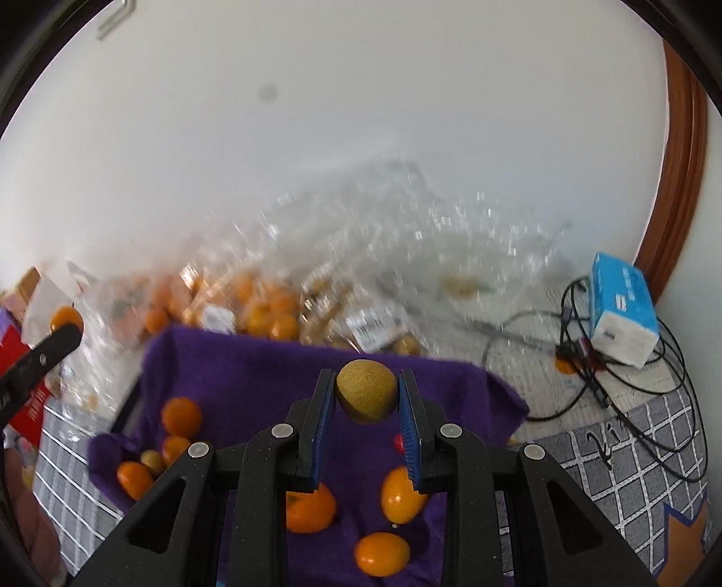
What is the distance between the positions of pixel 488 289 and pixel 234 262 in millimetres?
286

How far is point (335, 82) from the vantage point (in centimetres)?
21.4

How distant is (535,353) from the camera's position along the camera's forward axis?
9.65 inches

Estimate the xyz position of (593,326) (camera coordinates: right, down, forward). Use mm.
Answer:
(259, 21, 238)

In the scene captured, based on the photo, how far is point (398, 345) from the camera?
0.244 meters

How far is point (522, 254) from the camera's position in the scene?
233mm

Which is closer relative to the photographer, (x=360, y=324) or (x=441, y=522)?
(x=441, y=522)

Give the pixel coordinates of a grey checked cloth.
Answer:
(632, 452)

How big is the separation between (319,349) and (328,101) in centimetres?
25.0

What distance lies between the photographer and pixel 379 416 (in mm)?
106

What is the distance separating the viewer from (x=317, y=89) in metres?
0.219

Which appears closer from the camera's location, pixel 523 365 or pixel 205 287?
pixel 523 365

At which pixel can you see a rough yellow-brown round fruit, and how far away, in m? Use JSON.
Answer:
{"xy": [367, 391], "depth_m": 0.106}

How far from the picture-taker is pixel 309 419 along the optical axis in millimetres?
82

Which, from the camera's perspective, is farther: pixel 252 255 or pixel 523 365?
pixel 252 255

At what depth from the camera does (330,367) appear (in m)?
0.231

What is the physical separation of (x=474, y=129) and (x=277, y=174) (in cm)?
22.6

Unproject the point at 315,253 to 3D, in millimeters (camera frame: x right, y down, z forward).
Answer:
(-54, -58, 292)

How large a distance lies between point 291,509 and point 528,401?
0.211 metres

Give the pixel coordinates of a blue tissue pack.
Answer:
(625,307)
